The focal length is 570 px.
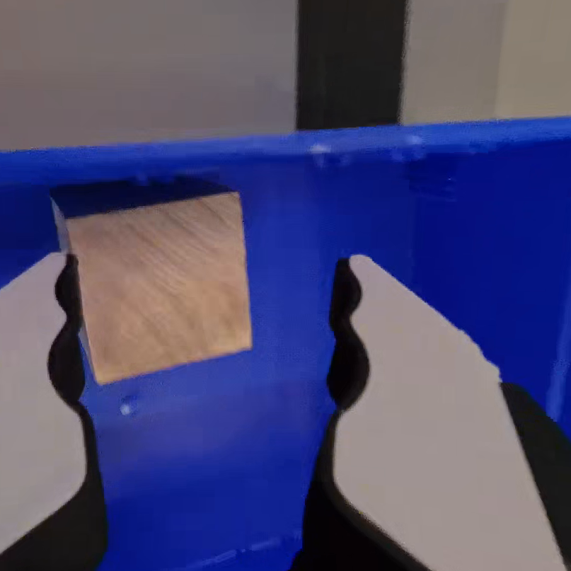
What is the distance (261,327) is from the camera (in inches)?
9.59

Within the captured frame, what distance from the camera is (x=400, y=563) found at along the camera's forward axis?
0.07 meters

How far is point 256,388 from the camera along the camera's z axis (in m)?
0.25

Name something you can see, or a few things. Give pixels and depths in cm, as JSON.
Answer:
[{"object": "blue plastic bin", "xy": [484, 214], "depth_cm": 23.0}, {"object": "pale wooden cube", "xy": [164, 288], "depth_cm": 16.3}]

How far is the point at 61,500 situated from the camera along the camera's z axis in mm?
65

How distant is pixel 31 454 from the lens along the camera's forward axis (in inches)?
2.79

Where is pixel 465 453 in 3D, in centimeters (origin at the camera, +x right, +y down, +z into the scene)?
(2.3, 2.3, 8.1)

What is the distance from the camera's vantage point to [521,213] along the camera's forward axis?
216 mm

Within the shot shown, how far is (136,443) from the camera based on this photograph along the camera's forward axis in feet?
0.76

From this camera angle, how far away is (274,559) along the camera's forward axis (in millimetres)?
269
